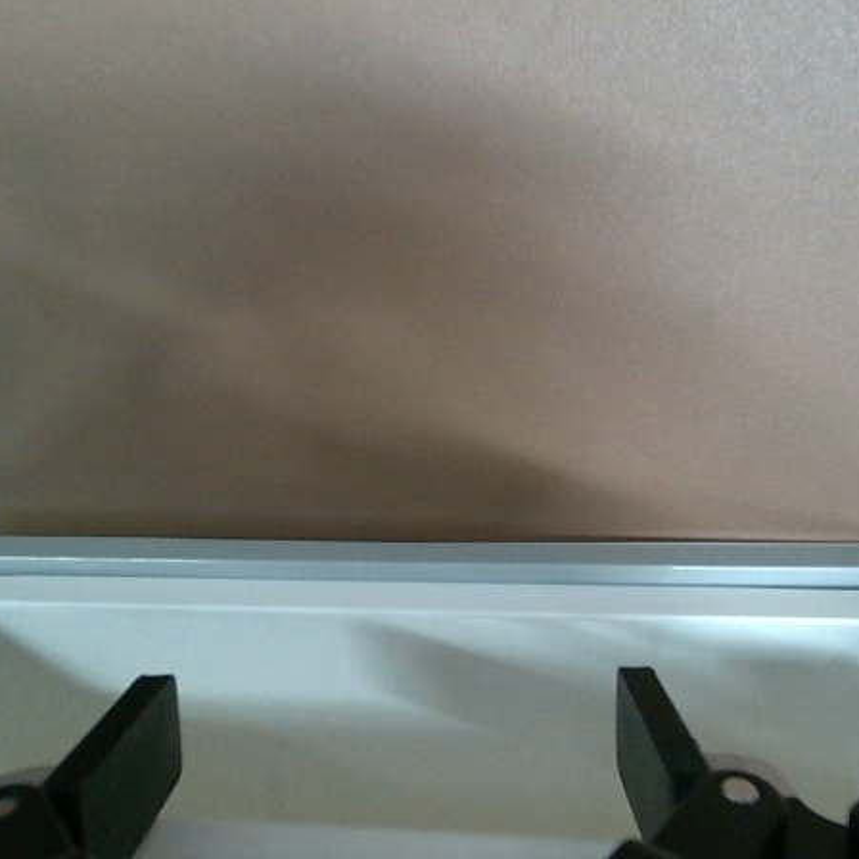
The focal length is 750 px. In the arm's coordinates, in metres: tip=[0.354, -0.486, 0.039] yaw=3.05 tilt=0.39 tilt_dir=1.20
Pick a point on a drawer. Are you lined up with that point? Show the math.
Drawer: at (405, 562)
Spot straight below the gripper: (412, 640)
Error right in the image ≈ -0.004 m
Error up in the image ≈ 0.011 m
Image right, in the arm's axes = (cos(yaw), sin(yaw)) = (cos(3.05), sin(3.05)) = (-0.996, 0.091)
Image up, in the arm's axes = (-sin(yaw), cos(yaw)) = (-0.091, -0.996)
Move = error right · image right + error up · image up = -0.004 · (-0.996, 0.091) + 0.011 · (-0.091, -0.996) = (0.003, -0.011) m
Goal = tip + move = (0.354, -0.486) + (0.003, -0.011) = (0.357, -0.497) m
Distance to move = √(0.003² + (-0.011)²) = 0.011 m
Lined up (within 0.02 m)? 0.011 < 0.02, so yes
